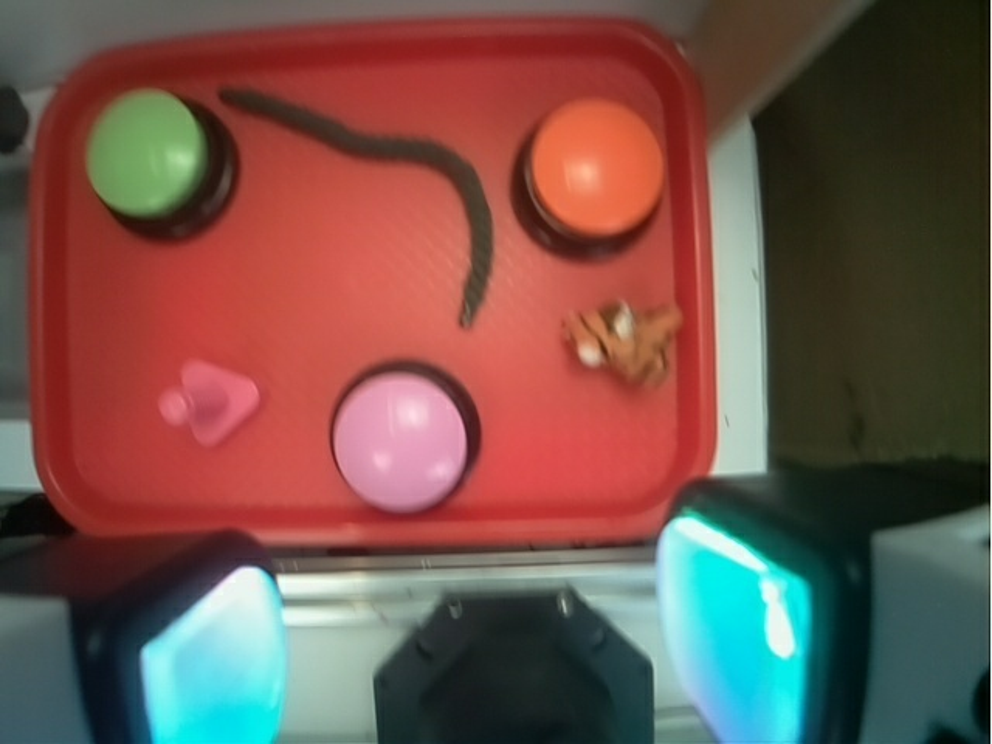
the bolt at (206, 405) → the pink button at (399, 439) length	10.8 centimetres.
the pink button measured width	6.8 centimetres.
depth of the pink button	26.1 centimetres.
